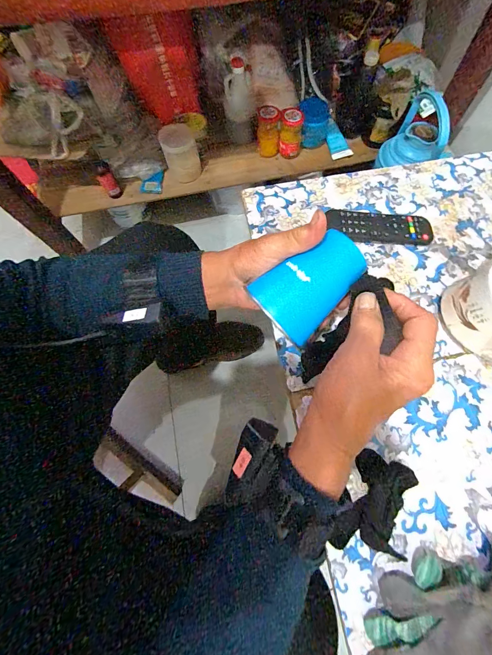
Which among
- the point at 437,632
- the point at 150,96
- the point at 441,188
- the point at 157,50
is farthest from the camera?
the point at 150,96

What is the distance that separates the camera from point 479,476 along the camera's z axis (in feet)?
1.12

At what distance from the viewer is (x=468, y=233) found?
1.368 ft

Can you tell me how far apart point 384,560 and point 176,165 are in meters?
0.86

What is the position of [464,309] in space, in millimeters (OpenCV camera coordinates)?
(244, -25, 335)

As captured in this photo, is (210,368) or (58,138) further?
(210,368)

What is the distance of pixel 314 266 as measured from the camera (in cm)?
29.5

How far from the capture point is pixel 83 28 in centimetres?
56.1

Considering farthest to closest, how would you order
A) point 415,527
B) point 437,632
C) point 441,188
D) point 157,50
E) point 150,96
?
point 150,96 → point 157,50 → point 441,188 → point 415,527 → point 437,632

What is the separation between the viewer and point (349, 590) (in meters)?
0.33

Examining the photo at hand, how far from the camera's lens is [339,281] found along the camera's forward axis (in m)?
0.30

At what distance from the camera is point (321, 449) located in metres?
0.27

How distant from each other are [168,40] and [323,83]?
0.46m

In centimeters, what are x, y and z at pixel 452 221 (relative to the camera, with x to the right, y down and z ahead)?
(30.5, -16.2, 42.3)

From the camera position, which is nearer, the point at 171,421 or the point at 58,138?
the point at 58,138

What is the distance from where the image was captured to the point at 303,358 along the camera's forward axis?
369 millimetres

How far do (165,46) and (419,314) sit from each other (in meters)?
0.82

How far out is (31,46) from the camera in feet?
1.97

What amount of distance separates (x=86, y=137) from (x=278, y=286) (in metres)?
0.67

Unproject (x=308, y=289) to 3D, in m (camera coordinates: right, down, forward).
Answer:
(0.062, -0.043, 0.301)

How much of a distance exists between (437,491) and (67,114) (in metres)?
0.91

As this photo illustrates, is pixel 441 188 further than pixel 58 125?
No

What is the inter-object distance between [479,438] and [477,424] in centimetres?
1.4
